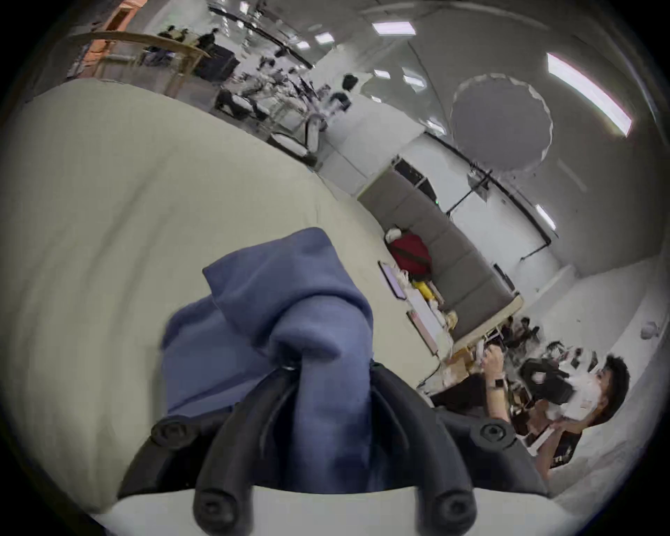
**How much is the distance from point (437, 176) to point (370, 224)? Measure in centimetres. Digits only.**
646.9

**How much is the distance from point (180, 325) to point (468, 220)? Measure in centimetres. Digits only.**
680.7

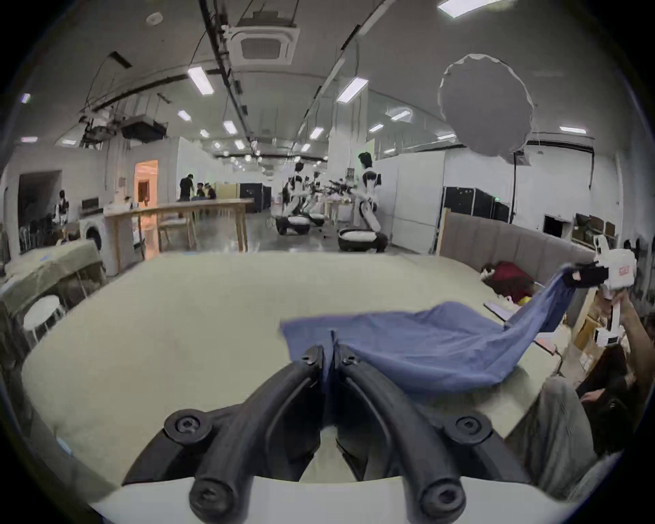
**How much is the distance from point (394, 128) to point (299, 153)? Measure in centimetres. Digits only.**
452.4

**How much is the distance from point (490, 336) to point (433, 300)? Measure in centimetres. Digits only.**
27.1

